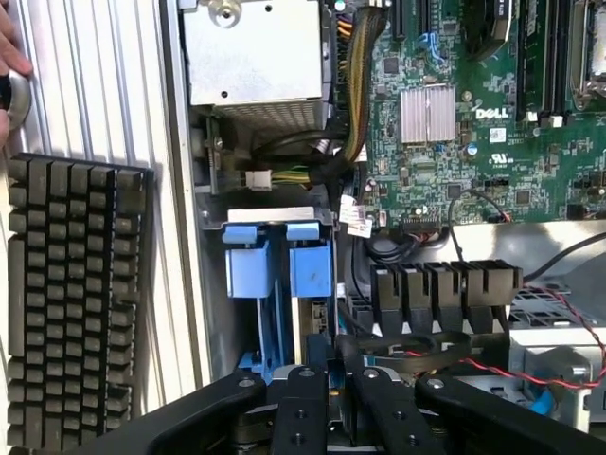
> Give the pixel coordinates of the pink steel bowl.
not in frame
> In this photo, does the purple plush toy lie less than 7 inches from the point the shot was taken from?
no purple plush toy in this image
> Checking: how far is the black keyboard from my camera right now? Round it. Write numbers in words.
thirteen inches
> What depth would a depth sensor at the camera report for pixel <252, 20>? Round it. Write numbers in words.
seven inches
